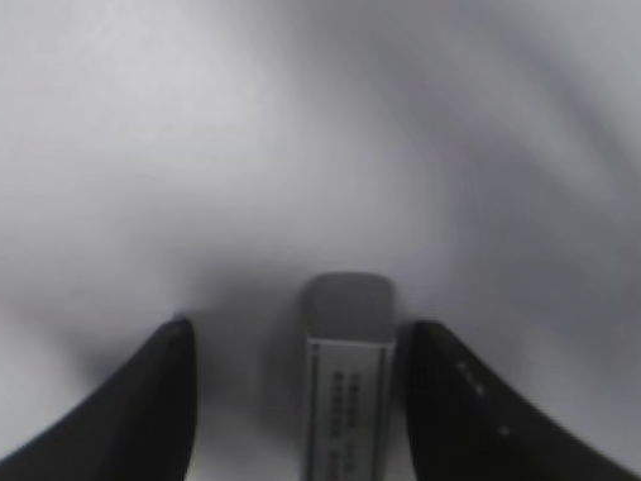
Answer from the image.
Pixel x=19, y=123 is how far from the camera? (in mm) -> 106 mm, roughly.
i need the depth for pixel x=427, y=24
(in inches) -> The camera is 4 in from pixel x=427, y=24.
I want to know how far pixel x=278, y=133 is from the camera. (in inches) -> Its depth is about 4 in.
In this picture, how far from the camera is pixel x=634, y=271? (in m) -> Approximately 0.12 m.
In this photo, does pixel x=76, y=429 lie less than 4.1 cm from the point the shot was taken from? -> No
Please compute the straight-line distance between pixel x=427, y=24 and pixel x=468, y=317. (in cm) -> About 5 cm, straight-line.
